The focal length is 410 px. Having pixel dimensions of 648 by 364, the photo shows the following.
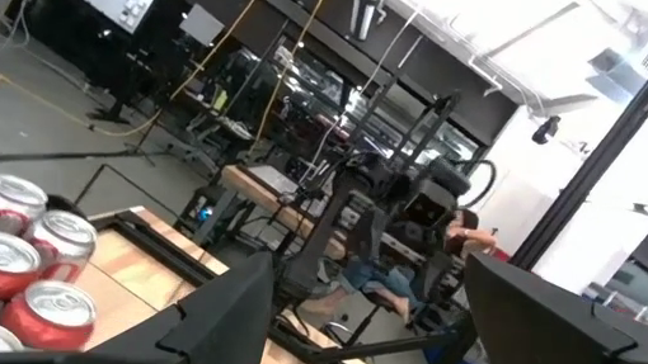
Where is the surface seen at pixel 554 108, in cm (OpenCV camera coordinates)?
(215.2, -68.6, 380.9)

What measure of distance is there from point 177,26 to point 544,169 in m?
3.686

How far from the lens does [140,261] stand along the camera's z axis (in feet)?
2.602

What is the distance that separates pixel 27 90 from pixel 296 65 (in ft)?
7.208

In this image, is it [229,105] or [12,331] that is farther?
[229,105]

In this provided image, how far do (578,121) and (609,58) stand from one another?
4.198 feet

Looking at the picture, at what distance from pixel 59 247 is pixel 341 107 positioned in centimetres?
374.3

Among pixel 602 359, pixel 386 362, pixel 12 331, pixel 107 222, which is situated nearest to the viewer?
pixel 602 359

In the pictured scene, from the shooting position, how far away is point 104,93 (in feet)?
12.760

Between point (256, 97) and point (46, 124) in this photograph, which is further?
point (256, 97)

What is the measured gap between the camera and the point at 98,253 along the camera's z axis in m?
0.731

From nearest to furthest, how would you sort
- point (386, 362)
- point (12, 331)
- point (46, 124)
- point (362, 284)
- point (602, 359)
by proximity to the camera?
point (602, 359) < point (12, 331) < point (362, 284) < point (46, 124) < point (386, 362)

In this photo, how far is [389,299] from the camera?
2610 mm

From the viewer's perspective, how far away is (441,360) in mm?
873

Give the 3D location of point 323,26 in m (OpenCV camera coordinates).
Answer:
(-0.003, -1.486, 3.982)

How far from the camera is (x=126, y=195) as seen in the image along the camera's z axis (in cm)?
278.0

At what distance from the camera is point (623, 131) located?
0.748m

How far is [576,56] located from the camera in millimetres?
3194

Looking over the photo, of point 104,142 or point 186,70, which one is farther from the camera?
point 186,70

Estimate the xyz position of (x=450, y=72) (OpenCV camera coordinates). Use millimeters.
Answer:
(1285, -1106, 4195)

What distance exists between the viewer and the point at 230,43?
12.592 feet

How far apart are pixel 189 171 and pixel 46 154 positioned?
1651 millimetres

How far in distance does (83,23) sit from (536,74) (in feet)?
13.482
